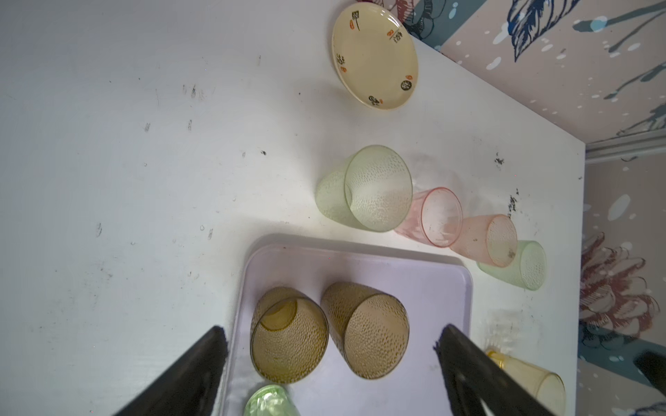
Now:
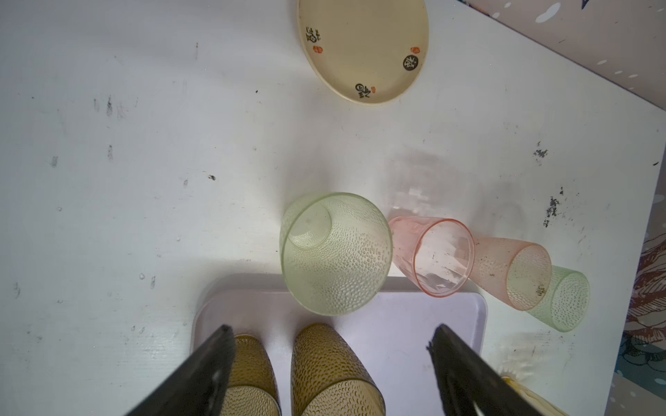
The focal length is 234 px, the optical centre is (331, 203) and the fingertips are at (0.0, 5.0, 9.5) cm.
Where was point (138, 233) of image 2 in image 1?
[203, 191]
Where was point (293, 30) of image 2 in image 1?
[329, 56]
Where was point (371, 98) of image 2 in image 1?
[380, 106]
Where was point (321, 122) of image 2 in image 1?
[344, 120]
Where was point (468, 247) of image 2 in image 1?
[457, 213]
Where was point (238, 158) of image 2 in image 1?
[284, 140]
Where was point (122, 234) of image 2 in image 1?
[190, 190]
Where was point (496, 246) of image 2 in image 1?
[476, 220]
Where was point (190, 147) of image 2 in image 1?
[249, 128]
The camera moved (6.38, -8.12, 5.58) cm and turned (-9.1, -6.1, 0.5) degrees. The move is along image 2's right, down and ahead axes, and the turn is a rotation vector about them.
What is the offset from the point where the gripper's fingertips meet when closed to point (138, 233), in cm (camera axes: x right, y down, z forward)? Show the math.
Match in image 1: (203, 191)
Lens distortion: small
Corrected for the turn = (203, 191) rotated by (9.1, 6.1, -0.5) degrees = (231, 156)
Parallax in x = 231 - 138 = 93 px
Pixels from centre = 231 - 331 = -100 px
Depth = (focal length * move right - pixels from centre * move ahead) / parallax = (234 * 6.38 - (-100) * 5.58) / 93 = (1492.92 - (-558)) / 93 = 2050.92 / 93 = 22.1 cm
Right of the camera = (x - centre x) * depth / focal length = (138 - 331) * 22.1 / 234 = -18.2 cm
Down from the camera = (y - centre y) * depth / focal length = (233 - 203) * 22.1 / 234 = 2.8 cm
Offset = (right, down, depth) - fingertips = (-18.2, 2.8, 22.1) - (0.0, 5.0, 9.5) = (-18.2, -2.2, 12.6) cm
Is that point where the fingertips would close? no
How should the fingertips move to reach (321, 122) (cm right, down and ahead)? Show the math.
Match in image 1: (344, 120)
Lens distortion: small
Corrected for the turn = (344, 120) rotated by (9.1, 6.1, -0.5) degrees = (370, 74)
Parallax in x = 370 - 321 = 49 px
Pixels from centre = 370 - 331 = 39 px
Depth = (focal length * move right - pixels from centre * move ahead) / parallax = (234 * 6.38 - 39 * 5.58) / 49 = (1492.92 - 217.62) / 49 = 1275.3 / 49 = 26.0 cm
Right of the camera ≈ -1.1 cm
Down from the camera ≈ -8.4 cm
Offset = (right, down, depth) - fingertips = (-1.1, -8.4, 26.0) - (0.0, 5.0, 9.5) = (-1.1, -13.4, 16.5) cm
Is that point where the fingertips would close? no
